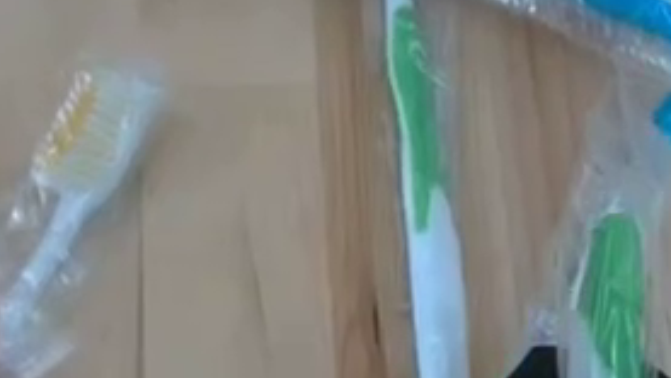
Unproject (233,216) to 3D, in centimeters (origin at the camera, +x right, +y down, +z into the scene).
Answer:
(-2.3, 0.7, 19.8)

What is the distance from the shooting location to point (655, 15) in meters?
0.183

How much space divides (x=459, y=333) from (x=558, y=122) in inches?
2.37

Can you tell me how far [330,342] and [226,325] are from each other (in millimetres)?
24

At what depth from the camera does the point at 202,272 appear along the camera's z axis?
0.195m

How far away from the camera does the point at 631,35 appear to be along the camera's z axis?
0.635 ft

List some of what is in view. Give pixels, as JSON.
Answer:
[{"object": "wrapped toothbrush", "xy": [609, 301]}]

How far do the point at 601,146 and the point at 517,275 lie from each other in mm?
40

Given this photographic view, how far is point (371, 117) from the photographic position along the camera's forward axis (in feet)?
0.661

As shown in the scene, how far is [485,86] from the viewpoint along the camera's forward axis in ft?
0.656

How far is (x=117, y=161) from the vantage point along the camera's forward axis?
199 millimetres

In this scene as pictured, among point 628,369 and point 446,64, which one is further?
point 446,64

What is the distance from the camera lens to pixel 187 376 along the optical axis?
18.8cm

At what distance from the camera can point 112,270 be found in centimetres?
19.8

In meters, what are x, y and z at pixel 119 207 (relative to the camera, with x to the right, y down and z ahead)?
(-0.049, 0.005, 0.203)

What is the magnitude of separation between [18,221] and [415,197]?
3.62 inches

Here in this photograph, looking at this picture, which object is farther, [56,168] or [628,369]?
[56,168]

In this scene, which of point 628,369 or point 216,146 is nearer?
point 628,369
